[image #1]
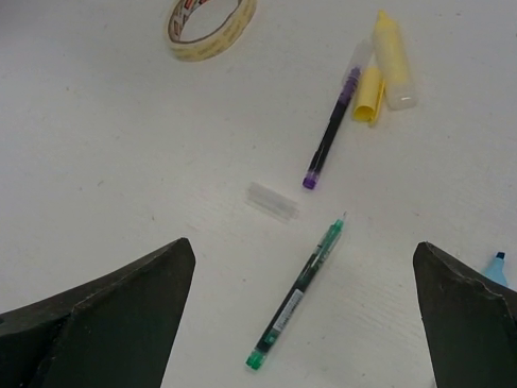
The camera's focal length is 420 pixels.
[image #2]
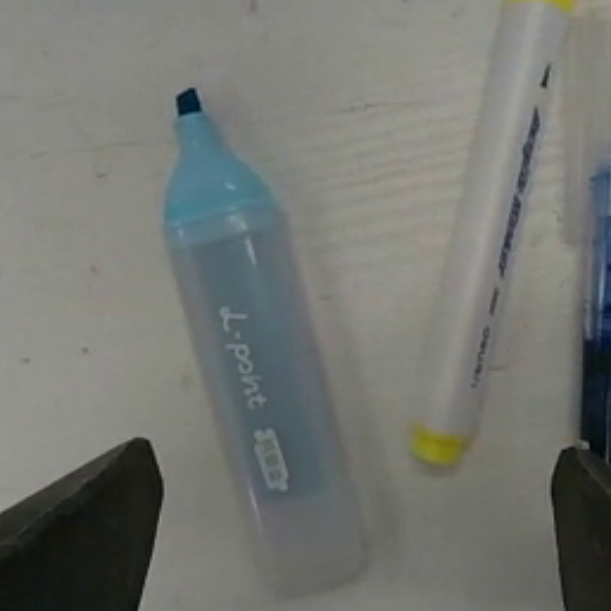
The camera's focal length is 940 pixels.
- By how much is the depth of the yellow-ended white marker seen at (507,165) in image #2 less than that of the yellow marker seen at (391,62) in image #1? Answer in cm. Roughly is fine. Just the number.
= 15
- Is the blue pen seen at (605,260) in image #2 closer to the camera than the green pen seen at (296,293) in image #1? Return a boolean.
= true
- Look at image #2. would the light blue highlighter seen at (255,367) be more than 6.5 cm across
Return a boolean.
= false
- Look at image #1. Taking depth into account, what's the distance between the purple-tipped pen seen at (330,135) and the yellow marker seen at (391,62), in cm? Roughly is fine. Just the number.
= 8
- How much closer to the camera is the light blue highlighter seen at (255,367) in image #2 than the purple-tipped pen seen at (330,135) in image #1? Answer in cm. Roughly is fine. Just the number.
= 14
